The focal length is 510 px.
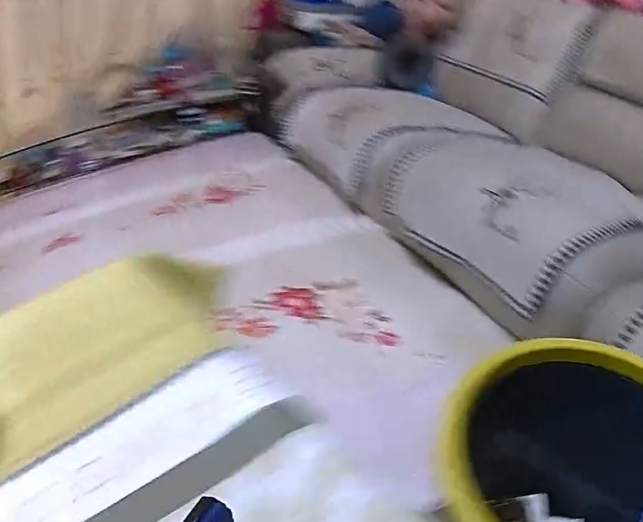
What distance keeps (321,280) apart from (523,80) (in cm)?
103.5

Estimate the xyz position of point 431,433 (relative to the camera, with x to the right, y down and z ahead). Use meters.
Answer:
(0.197, 0.314, 0.876)

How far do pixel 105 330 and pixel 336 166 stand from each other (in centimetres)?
141.1

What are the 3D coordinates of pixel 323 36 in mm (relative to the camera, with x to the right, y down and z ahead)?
(-32, -966, 2053)

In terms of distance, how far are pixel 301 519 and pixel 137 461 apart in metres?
0.091

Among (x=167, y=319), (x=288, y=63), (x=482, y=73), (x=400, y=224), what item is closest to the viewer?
(x=167, y=319)

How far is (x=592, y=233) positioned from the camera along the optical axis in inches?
37.17

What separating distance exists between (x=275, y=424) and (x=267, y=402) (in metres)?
0.015

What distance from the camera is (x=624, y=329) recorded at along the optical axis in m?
0.784

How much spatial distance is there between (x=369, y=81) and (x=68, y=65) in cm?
157.5

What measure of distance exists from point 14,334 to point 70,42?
254.6cm

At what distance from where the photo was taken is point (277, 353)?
1087 millimetres

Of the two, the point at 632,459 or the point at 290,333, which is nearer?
the point at 632,459

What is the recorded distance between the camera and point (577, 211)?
1014 mm

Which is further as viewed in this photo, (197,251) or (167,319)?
(197,251)

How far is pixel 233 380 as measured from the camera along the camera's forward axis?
278 mm

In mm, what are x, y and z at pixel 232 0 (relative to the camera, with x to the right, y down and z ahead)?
(-528, -1389, 2439)

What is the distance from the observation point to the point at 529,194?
1.088 m

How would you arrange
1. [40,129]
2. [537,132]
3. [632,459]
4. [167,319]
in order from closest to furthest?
[167,319] → [632,459] → [537,132] → [40,129]

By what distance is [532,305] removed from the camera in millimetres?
968

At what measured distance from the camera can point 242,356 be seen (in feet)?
0.961

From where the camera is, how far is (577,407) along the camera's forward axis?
386mm
